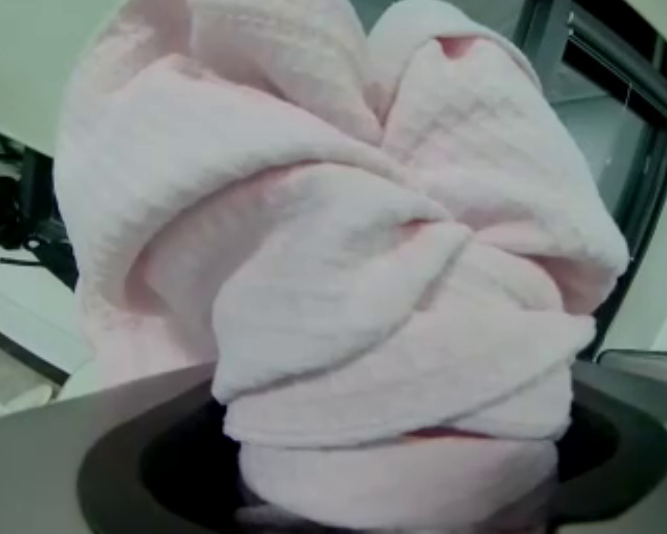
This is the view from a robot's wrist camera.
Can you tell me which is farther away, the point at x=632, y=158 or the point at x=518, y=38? point at x=632, y=158
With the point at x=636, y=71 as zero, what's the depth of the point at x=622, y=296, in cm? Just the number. 39.2
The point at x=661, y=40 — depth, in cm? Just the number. 65.0
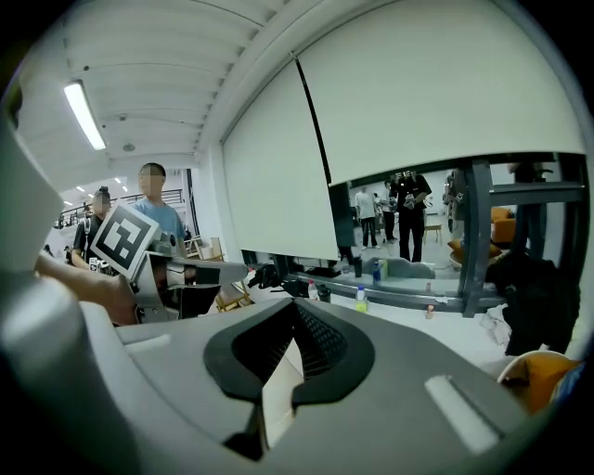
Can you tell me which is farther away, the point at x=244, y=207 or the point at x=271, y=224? point at x=244, y=207
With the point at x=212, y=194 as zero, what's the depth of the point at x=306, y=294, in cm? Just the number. -84.6
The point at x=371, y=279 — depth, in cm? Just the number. 119.3
